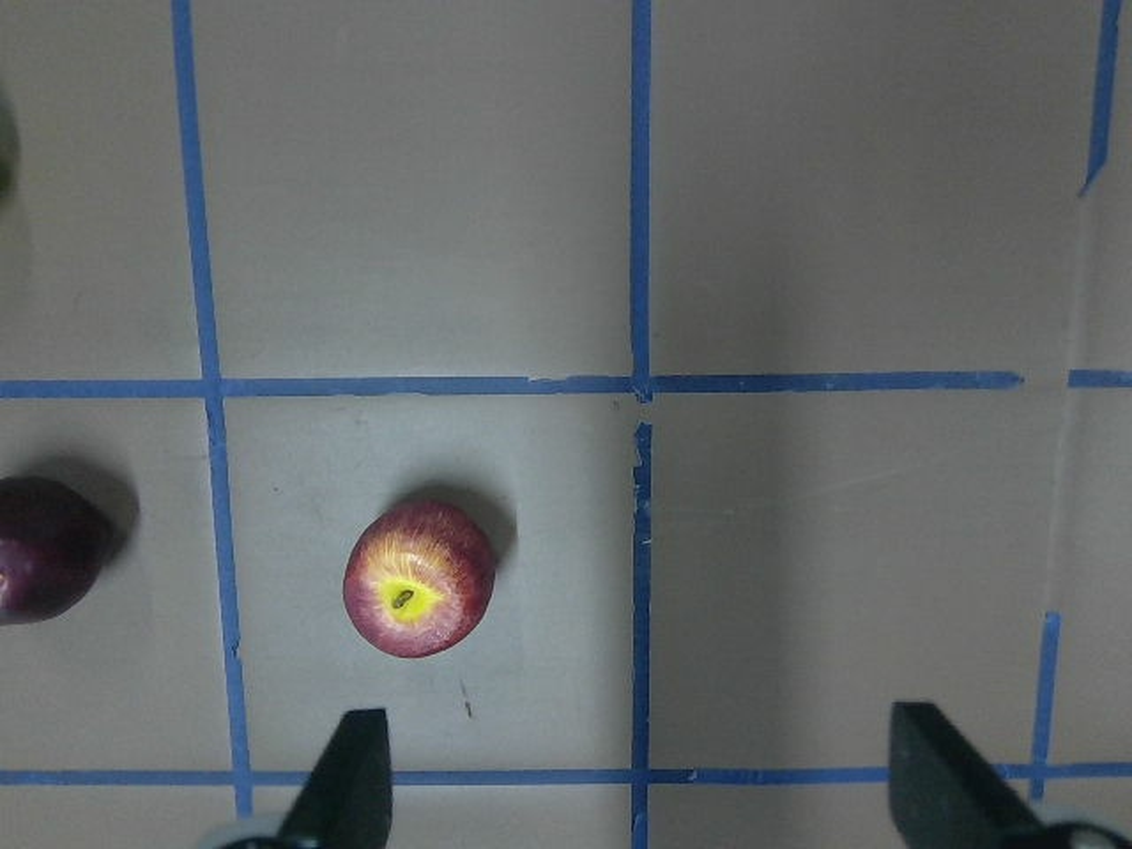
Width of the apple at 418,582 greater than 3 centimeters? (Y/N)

Y.

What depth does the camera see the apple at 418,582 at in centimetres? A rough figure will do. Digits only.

42

